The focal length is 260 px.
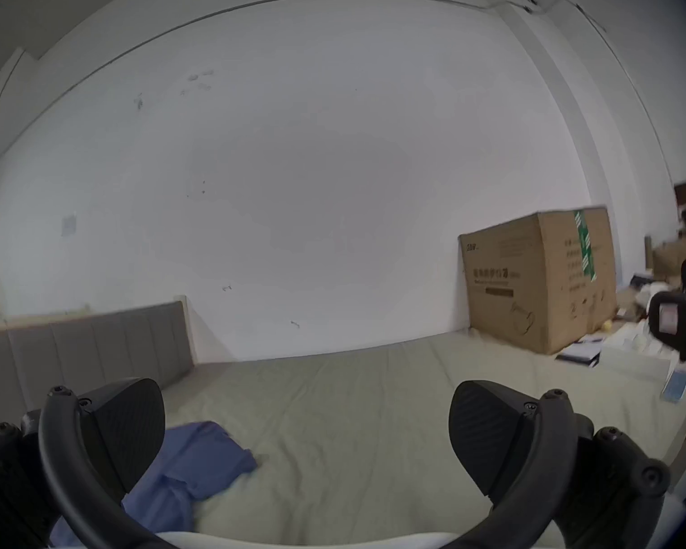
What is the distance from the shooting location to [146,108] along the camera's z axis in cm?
117.9

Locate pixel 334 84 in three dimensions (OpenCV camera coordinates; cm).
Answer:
(-1.4, -114.1, 126.6)

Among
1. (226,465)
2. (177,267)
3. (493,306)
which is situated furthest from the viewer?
(177,267)

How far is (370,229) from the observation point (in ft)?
4.203

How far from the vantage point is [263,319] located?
124.7 centimetres

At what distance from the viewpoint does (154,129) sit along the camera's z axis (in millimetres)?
1189

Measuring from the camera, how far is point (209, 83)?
1215mm

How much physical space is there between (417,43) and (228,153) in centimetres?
157.0

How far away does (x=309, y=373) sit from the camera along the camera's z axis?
39.21 inches

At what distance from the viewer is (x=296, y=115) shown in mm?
1255

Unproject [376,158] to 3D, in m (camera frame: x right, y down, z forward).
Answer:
(0.196, -0.618, 1.282)

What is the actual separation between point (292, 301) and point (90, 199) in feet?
5.473

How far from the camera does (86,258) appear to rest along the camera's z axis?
114.9 centimetres

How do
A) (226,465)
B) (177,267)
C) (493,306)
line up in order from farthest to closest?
(177,267)
(493,306)
(226,465)

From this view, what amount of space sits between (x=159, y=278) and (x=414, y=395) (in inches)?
54.87

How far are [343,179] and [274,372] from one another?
99.9cm

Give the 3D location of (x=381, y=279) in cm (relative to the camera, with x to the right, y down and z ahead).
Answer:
(19.5, 2.6, 128.5)

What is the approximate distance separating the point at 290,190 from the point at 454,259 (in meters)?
0.948

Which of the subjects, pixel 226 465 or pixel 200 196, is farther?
pixel 200 196

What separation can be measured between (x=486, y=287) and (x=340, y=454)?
0.983 metres

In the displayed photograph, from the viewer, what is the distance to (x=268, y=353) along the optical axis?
124.6 cm
